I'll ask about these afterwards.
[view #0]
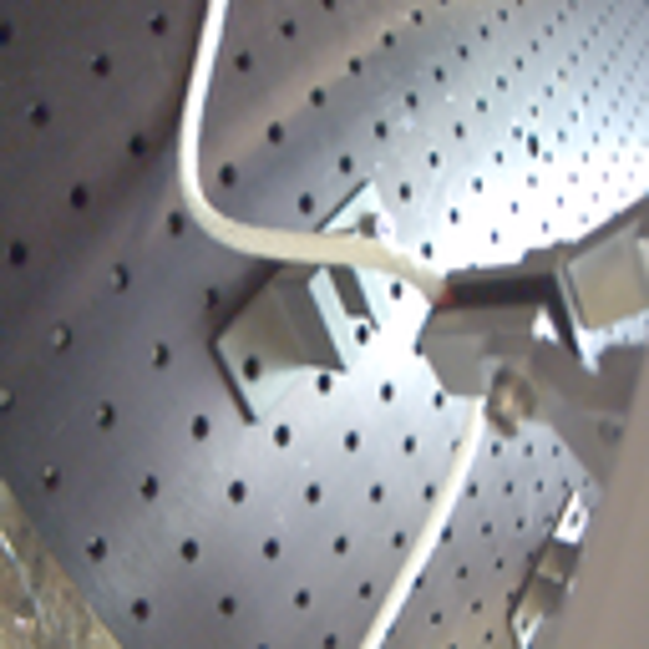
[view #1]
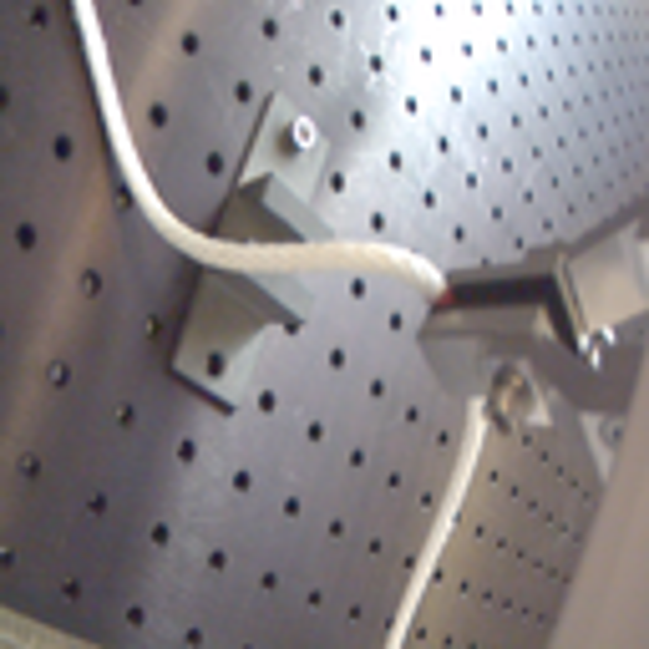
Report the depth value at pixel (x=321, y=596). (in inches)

8.6 in

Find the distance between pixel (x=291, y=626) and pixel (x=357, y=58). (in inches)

7.3 in

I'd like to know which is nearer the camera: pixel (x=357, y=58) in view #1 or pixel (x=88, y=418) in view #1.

pixel (x=88, y=418) in view #1

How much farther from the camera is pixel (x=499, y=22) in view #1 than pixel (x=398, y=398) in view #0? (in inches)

1.8 in

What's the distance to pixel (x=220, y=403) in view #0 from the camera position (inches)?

7.5 in

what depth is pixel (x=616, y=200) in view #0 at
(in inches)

15.1 in

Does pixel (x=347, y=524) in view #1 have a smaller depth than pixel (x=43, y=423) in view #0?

no

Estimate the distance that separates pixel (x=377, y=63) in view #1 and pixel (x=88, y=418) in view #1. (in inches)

6.7 in

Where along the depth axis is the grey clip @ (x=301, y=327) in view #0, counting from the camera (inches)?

7.7 in

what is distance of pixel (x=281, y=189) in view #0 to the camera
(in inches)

8.0 in

